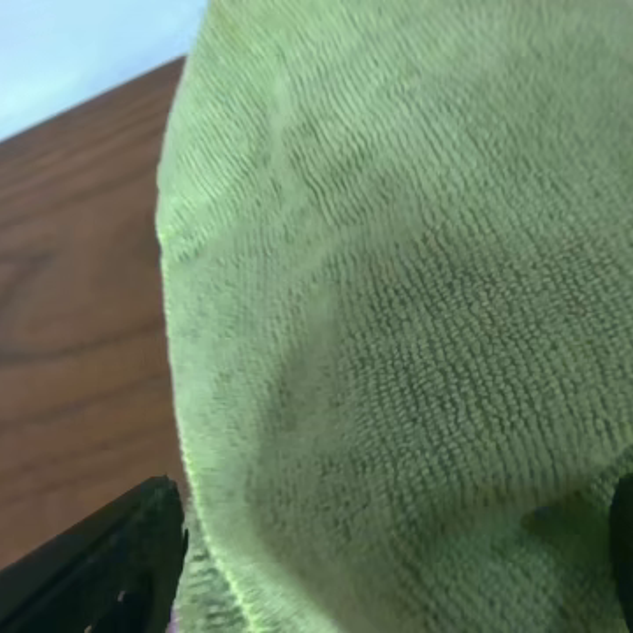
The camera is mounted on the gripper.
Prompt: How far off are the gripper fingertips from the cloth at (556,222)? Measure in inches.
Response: 2.4 inches

